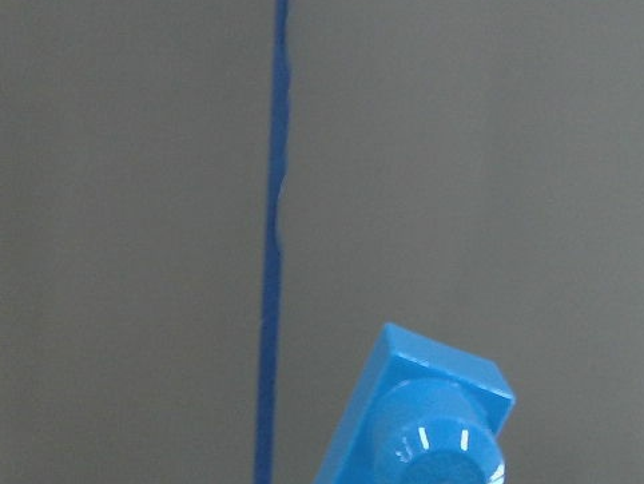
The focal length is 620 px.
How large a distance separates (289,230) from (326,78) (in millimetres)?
83

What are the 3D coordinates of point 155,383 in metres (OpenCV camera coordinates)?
(-0.084, 0.071, 0.318)

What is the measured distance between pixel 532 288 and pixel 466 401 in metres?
0.23

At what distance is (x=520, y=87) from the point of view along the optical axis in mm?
357

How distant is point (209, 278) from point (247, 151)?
68 millimetres

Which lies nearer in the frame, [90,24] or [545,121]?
[90,24]

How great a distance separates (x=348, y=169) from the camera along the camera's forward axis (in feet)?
1.10

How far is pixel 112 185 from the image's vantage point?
30.3 centimetres

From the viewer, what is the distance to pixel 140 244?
0.31 metres

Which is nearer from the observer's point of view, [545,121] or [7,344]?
[7,344]

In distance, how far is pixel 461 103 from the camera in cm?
34.8

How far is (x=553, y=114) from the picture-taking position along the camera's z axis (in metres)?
0.36

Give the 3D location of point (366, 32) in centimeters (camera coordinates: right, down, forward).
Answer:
(2.4, -11.2, 33.1)

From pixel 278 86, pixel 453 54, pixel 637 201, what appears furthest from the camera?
pixel 637 201

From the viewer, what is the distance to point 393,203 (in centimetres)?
34.1

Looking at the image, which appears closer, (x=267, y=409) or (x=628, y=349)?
(x=267, y=409)

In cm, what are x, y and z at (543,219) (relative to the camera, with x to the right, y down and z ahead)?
(13.2, -1.3, 36.9)

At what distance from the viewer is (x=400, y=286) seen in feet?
1.14

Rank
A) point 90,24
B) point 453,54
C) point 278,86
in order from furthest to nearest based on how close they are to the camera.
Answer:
point 453,54 > point 278,86 > point 90,24

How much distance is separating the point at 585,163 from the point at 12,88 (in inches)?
12.42

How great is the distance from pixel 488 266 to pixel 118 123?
0.710 feet

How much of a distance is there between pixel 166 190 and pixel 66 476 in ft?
0.49

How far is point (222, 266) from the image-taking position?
322mm
